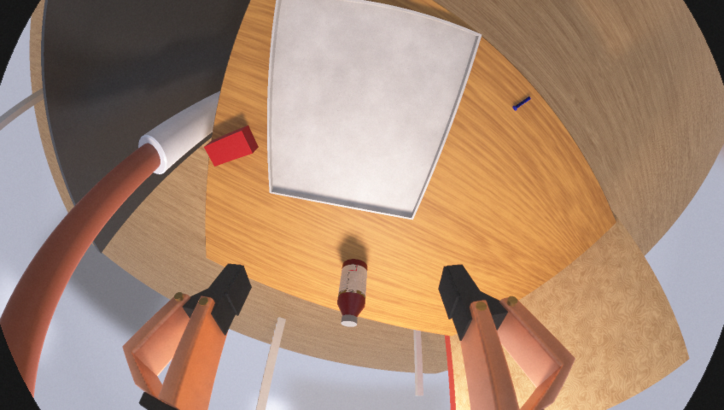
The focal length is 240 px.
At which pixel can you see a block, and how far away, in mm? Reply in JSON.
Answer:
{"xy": [231, 146], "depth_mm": 314}

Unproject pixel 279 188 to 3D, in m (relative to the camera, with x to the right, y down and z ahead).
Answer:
(-0.139, -0.028, 0.383)

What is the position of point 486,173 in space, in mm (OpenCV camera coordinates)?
(198, -50, 341)

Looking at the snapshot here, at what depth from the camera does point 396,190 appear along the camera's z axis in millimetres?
370

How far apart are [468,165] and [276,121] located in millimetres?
291

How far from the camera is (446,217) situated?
1.324ft

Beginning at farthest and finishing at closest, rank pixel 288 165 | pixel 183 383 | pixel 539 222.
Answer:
1. pixel 539 222
2. pixel 288 165
3. pixel 183 383

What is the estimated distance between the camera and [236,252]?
1.705 feet

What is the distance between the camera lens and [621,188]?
1090 millimetres

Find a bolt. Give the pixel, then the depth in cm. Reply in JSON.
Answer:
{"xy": [521, 103], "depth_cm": 25.7}

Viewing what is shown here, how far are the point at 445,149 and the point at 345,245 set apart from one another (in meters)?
0.266

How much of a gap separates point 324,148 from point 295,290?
1.443 ft

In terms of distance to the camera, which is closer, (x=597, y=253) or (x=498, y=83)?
(x=498, y=83)

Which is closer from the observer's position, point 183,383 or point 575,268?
point 183,383

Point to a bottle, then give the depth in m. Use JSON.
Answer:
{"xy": [352, 290], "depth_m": 0.432}

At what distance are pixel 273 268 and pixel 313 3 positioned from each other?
0.546 m

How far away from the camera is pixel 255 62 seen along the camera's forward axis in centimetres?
25.5

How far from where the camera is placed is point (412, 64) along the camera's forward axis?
249 millimetres

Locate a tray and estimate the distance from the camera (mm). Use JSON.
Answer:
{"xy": [361, 102], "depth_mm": 286}

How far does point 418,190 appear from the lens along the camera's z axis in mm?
368

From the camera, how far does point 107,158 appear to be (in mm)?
315
